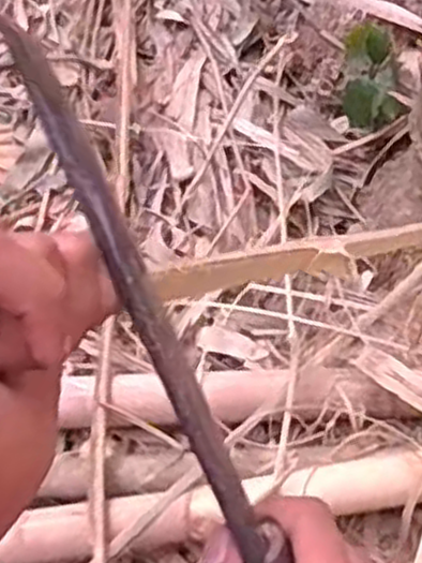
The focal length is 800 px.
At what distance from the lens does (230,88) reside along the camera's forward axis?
1.09 m

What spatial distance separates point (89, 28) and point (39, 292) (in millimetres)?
990

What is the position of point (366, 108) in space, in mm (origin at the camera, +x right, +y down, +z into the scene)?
(191, -211, 958)

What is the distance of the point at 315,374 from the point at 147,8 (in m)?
0.68

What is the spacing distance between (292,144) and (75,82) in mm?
318

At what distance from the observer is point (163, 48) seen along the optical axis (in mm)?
1129

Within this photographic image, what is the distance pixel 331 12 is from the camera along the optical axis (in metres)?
1.05

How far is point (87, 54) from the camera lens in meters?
1.13

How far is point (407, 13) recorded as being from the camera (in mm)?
977

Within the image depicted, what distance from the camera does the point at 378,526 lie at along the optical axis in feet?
2.48

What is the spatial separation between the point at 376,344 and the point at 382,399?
5.3cm

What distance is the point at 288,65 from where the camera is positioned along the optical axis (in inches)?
42.83

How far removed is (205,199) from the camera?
100.5 centimetres

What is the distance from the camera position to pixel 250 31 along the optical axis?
113.9 cm

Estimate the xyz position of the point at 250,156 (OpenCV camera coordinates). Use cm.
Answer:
(5.0, -16.1, 102.3)

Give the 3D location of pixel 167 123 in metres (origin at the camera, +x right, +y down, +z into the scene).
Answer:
(-0.059, -0.210, 1.067)

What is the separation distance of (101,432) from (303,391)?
18.8cm
